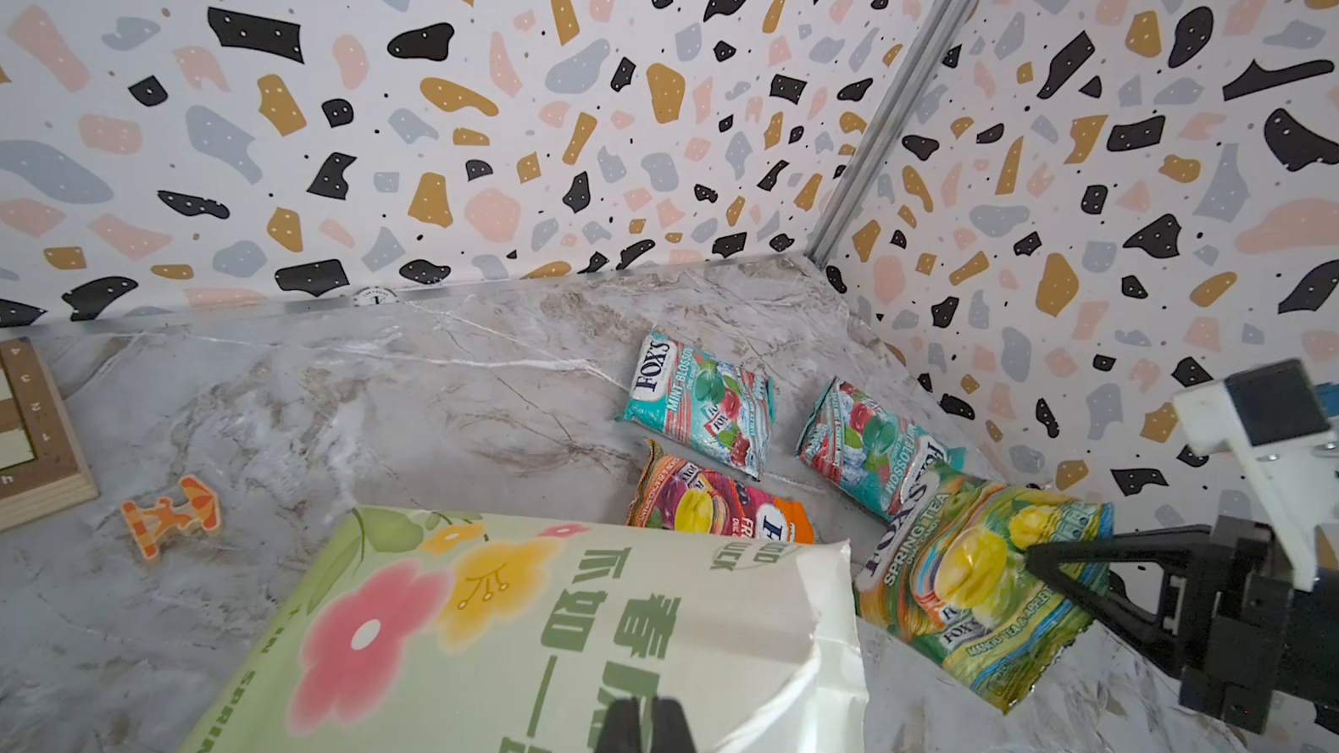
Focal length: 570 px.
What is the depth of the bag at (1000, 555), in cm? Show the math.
True size: about 11.8 cm
Opposite edges: (936, 661), (1040, 490)
Apparent size = sqrt((1040 - 936)^2 + (661 - 490)^2) = 200 px
Distance from the camera = focal length * true size / apparent size = 570 * 11.8 / 200 = 33.6 cm
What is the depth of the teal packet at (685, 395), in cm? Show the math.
True size: about 13.9 cm
Opposite edges: (635, 375), (769, 430)
Apparent size = sqrt((769 - 635)^2 + (430 - 375)^2) = 145 px
Distance from the camera = focal length * true size / apparent size = 570 * 13.9 / 145 = 54.6 cm
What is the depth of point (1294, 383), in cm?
24.6
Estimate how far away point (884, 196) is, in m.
0.78
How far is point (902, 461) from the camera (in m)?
0.55
